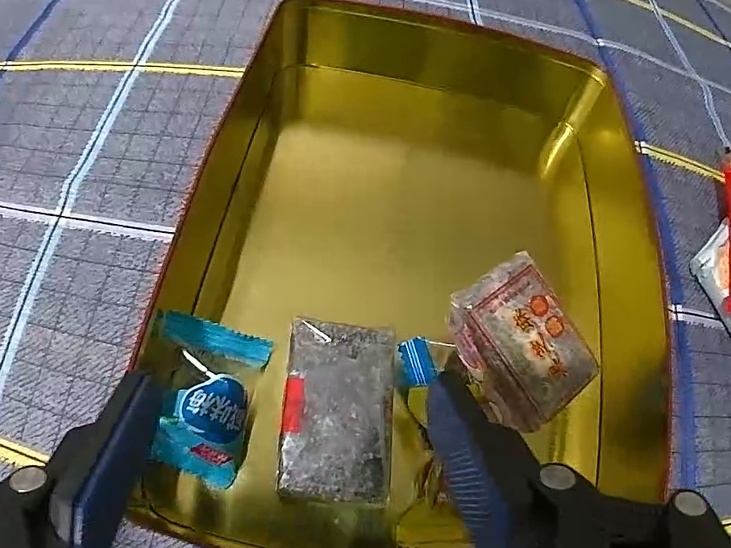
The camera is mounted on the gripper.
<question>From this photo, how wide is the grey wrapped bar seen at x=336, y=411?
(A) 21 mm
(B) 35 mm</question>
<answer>B</answer>
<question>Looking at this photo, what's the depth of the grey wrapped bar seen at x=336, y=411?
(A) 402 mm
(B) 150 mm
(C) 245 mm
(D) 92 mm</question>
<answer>B</answer>
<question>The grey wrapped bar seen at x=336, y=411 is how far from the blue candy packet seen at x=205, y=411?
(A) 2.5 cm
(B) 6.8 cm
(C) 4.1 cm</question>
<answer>C</answer>
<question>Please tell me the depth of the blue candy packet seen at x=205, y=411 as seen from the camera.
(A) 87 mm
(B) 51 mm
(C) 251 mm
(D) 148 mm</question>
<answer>D</answer>
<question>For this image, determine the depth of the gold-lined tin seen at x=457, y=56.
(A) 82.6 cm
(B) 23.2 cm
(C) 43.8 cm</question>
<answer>B</answer>
